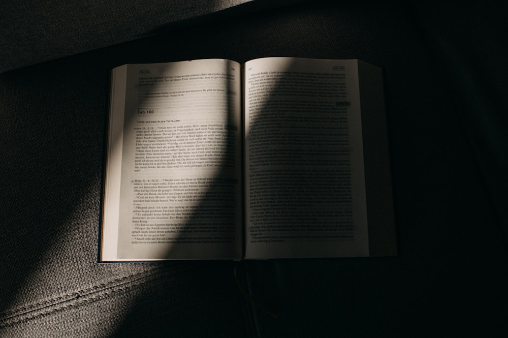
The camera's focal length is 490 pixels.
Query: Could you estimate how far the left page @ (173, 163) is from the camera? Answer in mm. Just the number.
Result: 490
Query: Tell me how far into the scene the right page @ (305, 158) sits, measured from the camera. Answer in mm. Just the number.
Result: 491
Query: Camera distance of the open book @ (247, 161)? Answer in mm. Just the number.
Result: 491
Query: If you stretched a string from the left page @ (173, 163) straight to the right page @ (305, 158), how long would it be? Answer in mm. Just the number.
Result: 132
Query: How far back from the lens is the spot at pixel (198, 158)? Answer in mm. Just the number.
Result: 487
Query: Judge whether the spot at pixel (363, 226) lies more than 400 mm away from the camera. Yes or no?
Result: yes
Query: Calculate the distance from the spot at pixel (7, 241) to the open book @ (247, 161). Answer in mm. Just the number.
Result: 262
